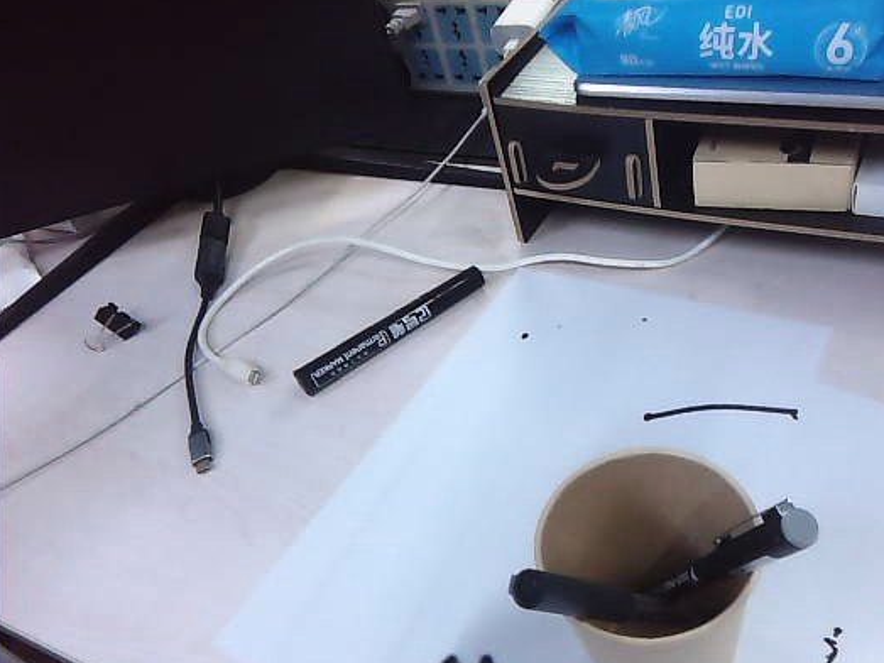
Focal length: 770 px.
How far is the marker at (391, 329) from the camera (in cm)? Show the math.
Actual size ≈ 13.8 cm
Opposite edges: (301, 384), (482, 276)
Size in the image = √((482 − 301)² + (384 − 276)²) = 211 px
Depth = focal length × actual size / size in the image = 770 × 13.8 / 211 = 50.4 cm
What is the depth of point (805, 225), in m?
0.445
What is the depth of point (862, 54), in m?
0.376
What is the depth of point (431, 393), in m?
0.461
